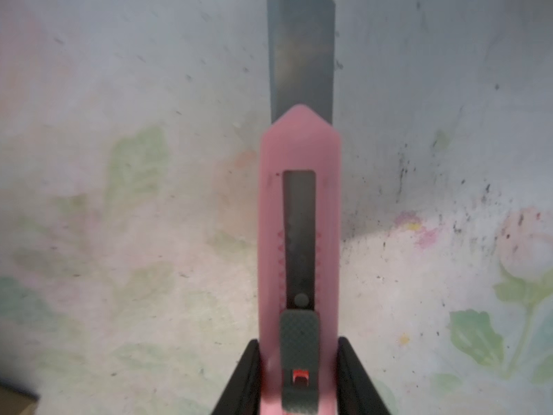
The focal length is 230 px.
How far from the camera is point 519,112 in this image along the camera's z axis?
0.111m

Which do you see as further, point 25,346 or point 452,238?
point 25,346

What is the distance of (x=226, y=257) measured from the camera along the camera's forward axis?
140 millimetres

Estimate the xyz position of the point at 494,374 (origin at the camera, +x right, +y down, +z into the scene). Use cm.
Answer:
(14.9, 10.6, 14.3)

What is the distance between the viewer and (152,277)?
0.147 m

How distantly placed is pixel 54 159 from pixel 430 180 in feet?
0.666

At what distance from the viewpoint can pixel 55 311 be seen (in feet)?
0.515

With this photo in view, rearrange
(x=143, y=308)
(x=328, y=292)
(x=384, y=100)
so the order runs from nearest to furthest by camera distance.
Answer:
(x=328, y=292)
(x=384, y=100)
(x=143, y=308)

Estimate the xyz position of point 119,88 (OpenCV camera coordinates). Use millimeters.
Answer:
(-78, -55, 126)

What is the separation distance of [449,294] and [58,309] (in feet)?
0.805

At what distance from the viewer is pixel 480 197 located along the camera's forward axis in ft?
0.397

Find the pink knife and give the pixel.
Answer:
(299, 215)

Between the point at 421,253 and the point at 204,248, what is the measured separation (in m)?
0.127

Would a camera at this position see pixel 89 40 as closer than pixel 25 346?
Yes

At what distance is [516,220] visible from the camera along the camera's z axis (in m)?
0.122

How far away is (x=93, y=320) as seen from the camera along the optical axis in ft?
0.513

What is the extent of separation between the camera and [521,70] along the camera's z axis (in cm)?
10.7

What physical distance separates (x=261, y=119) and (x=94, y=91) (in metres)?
0.084
